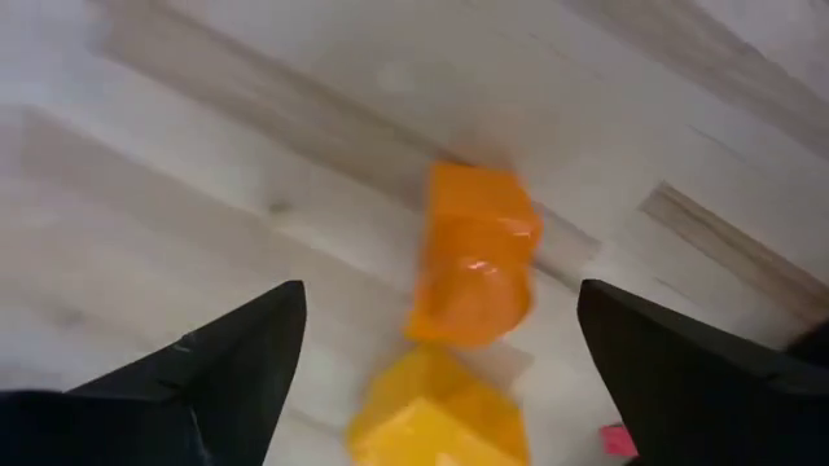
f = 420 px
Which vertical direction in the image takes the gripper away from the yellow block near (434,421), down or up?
up
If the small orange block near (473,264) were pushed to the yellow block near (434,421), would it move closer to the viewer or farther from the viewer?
farther
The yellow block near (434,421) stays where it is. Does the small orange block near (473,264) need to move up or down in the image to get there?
down
